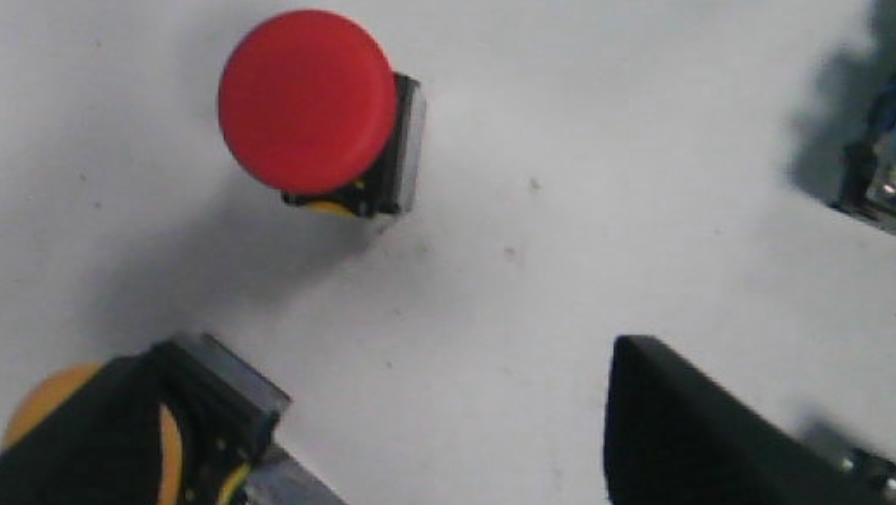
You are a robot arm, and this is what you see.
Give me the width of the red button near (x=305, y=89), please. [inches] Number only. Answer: 1.5
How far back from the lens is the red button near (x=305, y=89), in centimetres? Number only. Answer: 18.3
